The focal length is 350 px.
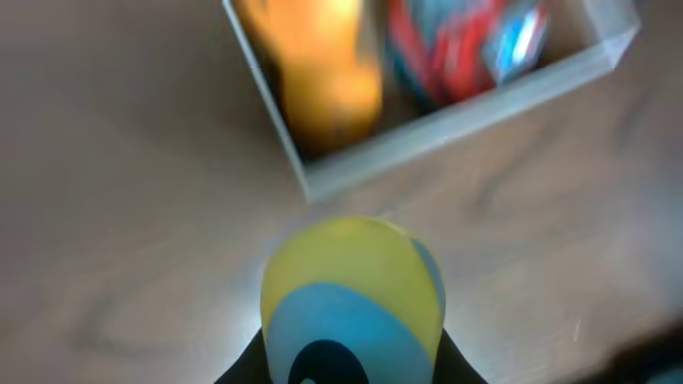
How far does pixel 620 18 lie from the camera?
11.49 inches

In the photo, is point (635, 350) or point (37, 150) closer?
point (37, 150)

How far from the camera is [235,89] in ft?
0.85

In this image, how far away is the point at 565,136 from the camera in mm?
282

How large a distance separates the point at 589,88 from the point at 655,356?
227 mm

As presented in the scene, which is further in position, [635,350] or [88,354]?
[635,350]

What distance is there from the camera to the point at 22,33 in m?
0.25

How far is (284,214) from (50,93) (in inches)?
7.41

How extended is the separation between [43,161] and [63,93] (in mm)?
51

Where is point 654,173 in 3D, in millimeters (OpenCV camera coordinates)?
(261, -17, 289)

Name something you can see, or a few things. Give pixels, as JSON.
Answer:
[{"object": "yellow-and-blue toy", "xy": [352, 309]}]

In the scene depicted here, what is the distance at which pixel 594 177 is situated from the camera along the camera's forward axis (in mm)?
283

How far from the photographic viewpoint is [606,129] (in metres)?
0.29

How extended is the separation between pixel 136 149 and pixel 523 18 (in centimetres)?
26.6

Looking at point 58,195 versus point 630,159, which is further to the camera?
point 630,159

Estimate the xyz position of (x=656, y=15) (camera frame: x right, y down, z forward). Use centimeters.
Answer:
(26.7, -15.2, 29.4)

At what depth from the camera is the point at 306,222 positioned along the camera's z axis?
0.26 meters

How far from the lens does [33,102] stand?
0.802 ft
